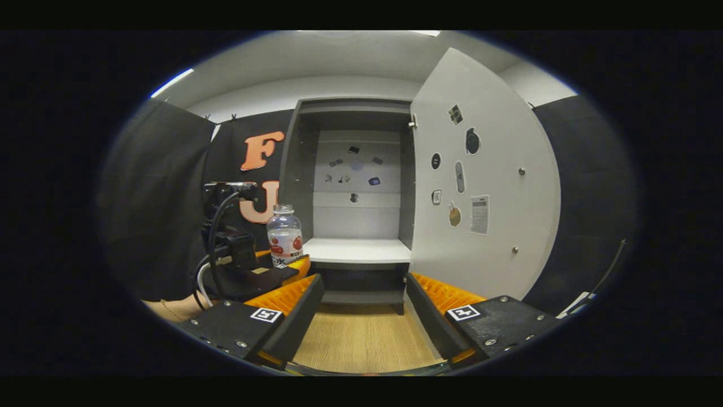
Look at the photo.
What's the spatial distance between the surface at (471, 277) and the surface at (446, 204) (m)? 0.156 m
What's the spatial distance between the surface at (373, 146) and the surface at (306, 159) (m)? 0.314 m
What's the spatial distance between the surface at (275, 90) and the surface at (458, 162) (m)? 1.619 m
